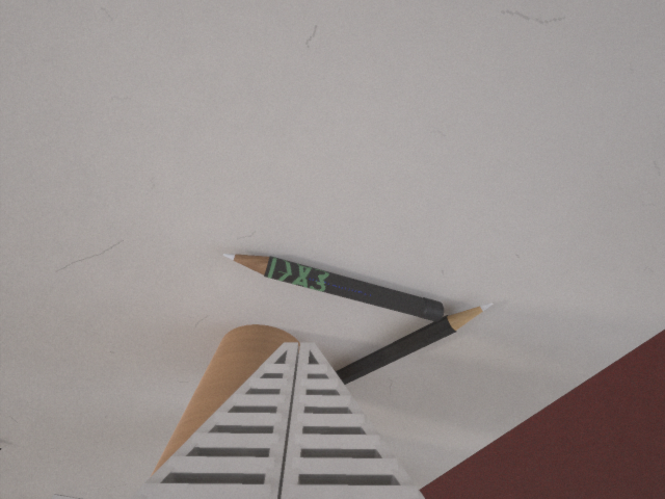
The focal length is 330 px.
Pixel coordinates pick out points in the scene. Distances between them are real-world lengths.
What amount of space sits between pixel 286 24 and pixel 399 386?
0.198m

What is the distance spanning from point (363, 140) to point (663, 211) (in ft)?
0.403

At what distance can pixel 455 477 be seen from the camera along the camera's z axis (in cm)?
225.9

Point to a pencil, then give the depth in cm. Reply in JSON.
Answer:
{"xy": [341, 286], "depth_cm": 14.5}

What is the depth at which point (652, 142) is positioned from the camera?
0.114 metres

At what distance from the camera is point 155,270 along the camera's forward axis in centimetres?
15.3

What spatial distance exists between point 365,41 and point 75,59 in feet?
0.292

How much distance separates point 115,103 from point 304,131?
63 mm

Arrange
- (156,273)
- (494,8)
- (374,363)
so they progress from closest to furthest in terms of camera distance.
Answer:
(494,8) < (156,273) < (374,363)

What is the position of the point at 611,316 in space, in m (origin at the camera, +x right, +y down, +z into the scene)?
(0.141, 0.034, 0.167)

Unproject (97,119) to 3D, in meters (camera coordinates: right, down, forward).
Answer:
(-0.080, -0.044, 0.112)

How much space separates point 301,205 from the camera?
0.131m

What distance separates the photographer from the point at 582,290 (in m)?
0.156

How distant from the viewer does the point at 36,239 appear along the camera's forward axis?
14.3 centimetres

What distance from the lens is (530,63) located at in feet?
0.328

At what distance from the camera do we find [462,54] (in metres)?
0.099

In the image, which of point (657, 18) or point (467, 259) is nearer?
point (657, 18)
